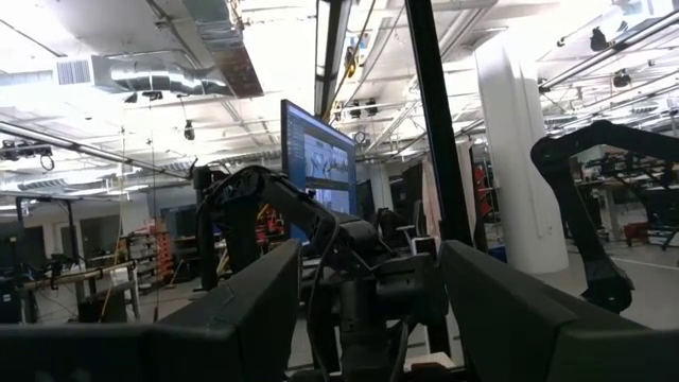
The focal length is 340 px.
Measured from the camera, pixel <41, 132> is 4.073 metres away.
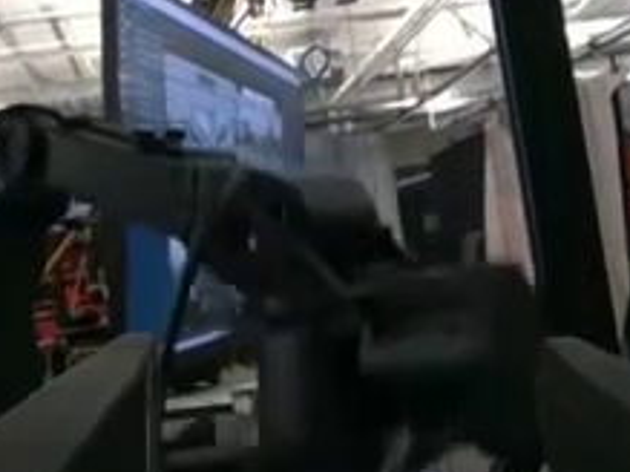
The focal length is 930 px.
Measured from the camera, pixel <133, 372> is 0.093 metres away.
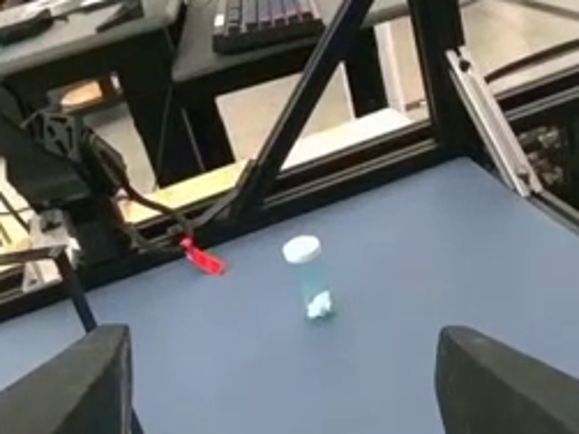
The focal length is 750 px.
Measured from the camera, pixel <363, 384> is 0.502 metres away.
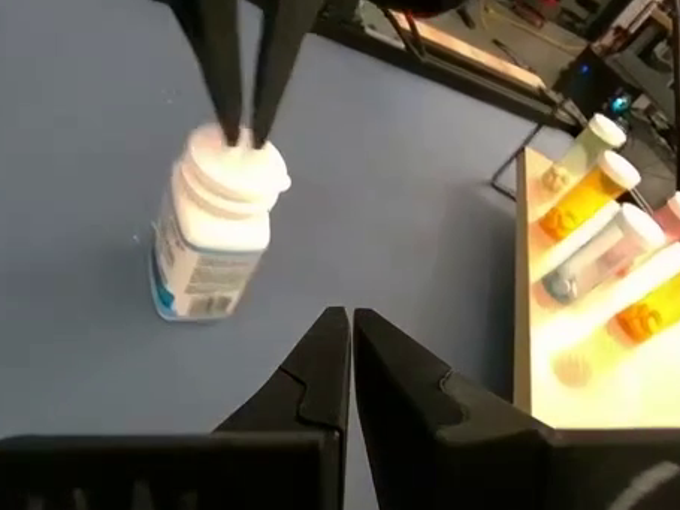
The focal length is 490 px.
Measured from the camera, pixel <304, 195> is 0.318 metres away.
